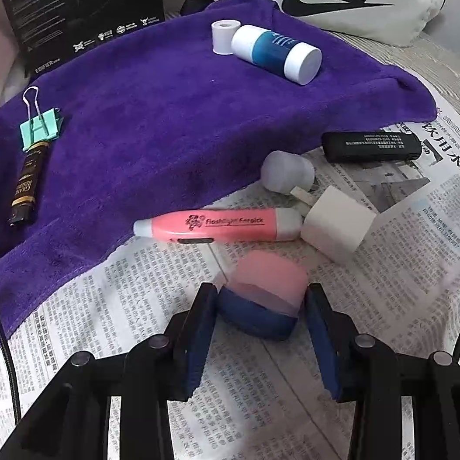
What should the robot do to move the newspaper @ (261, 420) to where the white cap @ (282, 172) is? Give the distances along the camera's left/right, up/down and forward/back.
11 millimeters right, 114 millimeters up and 40 millimeters forward
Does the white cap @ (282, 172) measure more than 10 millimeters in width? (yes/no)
Yes
